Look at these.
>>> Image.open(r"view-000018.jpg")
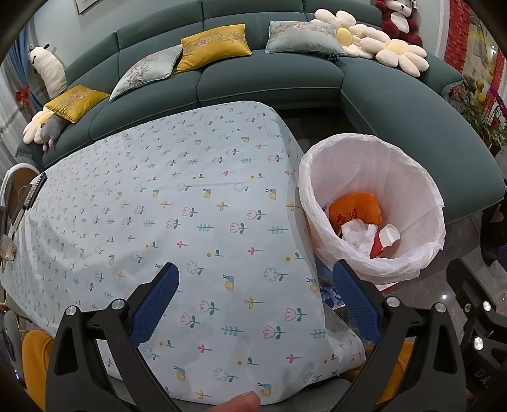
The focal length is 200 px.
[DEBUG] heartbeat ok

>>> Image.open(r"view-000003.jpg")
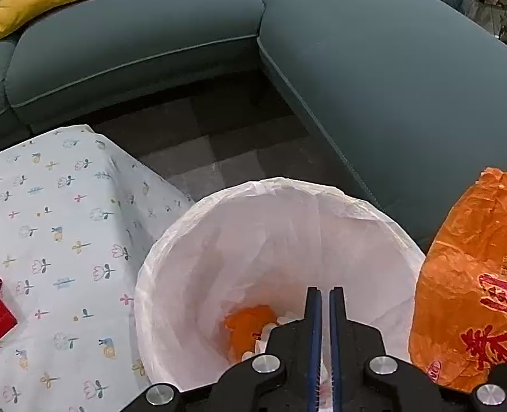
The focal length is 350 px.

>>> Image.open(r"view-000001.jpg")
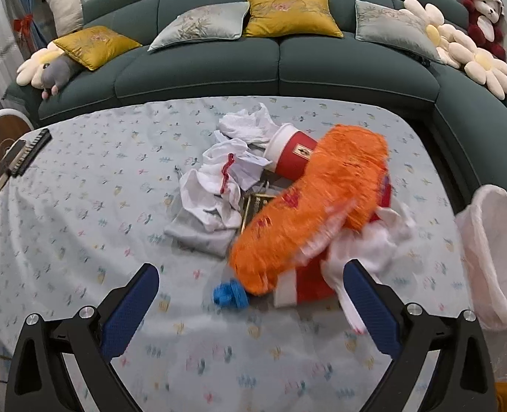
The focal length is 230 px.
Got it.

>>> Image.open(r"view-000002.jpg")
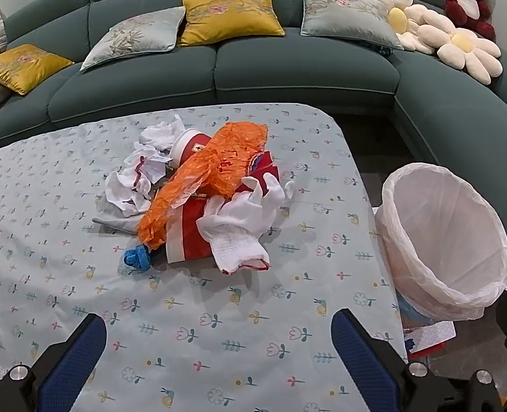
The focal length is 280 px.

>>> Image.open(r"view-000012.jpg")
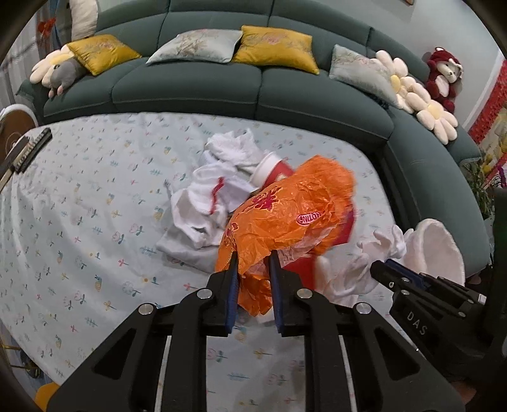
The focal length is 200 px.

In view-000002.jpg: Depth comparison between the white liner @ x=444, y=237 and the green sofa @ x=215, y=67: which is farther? The green sofa
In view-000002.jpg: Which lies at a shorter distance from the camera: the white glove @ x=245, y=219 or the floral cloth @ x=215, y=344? The floral cloth
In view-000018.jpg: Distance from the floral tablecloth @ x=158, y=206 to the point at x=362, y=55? 139.3cm
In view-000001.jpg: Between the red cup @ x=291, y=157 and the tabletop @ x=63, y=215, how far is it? 37.2cm
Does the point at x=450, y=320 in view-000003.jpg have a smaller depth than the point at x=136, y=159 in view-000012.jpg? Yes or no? Yes
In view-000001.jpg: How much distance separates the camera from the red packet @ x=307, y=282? 19.8cm
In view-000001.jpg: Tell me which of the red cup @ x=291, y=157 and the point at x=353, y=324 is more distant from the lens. The red cup @ x=291, y=157
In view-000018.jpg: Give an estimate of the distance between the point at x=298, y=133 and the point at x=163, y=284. 108.9cm
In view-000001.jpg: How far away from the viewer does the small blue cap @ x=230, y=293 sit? 19.8cm
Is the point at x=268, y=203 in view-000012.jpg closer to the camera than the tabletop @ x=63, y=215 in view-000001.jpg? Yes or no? Yes
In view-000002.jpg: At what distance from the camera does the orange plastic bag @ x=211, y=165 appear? 29.8cm
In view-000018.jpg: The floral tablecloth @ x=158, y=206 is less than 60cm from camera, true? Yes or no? Yes
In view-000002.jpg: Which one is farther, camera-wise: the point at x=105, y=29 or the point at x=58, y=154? The point at x=105, y=29
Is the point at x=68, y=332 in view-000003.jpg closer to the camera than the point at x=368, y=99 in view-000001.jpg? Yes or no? Yes
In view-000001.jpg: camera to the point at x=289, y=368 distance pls 17.3cm
